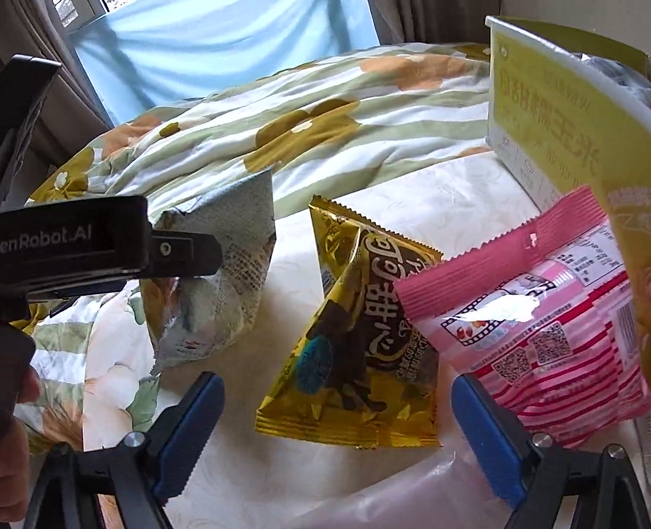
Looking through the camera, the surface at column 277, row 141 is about 598 mm away.
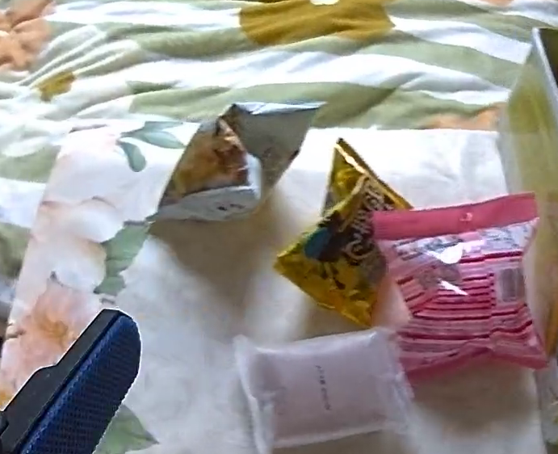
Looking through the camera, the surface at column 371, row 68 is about 731 mm away.
